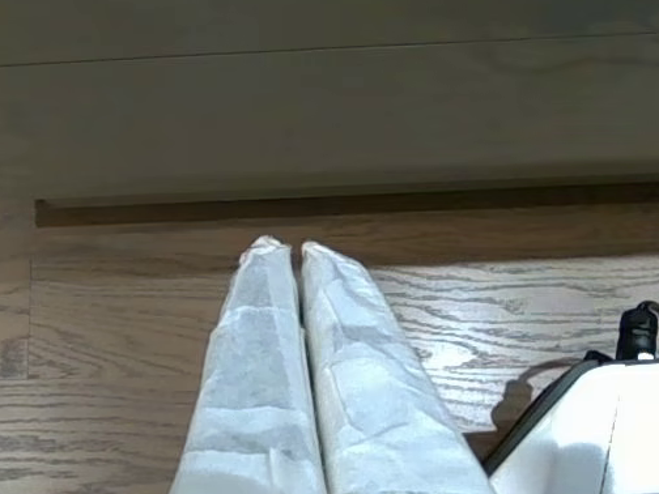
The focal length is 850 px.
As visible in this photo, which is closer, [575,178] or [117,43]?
[117,43]

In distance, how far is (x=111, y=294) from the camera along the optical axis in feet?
2.806

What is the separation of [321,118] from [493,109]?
137mm

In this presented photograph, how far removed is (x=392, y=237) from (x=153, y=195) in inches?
10.01

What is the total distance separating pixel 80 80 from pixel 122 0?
9.6 cm

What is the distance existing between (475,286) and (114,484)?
41.4cm

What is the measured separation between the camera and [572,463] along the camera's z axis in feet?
1.953

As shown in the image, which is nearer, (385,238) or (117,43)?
(117,43)

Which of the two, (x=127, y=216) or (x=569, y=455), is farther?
(x=127, y=216)

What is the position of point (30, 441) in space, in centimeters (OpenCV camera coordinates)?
(-29.8, 19.3, 80.4)

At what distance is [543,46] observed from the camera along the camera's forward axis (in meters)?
0.624

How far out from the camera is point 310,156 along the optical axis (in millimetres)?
757

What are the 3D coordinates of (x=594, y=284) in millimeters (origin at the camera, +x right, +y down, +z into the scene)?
(264, 40, 902)

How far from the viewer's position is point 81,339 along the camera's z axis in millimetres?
839

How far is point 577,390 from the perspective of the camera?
61.1cm

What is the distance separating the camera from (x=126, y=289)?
858 mm

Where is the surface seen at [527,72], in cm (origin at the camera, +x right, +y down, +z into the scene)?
(14.0, -12.5, 65.3)

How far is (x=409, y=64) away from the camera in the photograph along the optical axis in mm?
626

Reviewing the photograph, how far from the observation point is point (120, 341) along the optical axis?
0.842 metres

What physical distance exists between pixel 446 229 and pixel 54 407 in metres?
0.441

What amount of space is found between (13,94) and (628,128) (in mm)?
503
